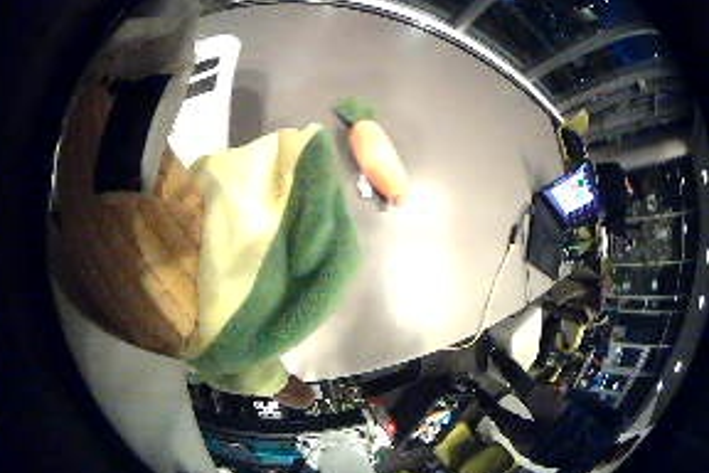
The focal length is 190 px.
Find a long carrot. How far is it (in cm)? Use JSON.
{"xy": [375, 151], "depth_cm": 27.5}
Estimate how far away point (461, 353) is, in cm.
118.6
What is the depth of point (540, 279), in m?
0.545
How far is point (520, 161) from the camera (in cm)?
53.5
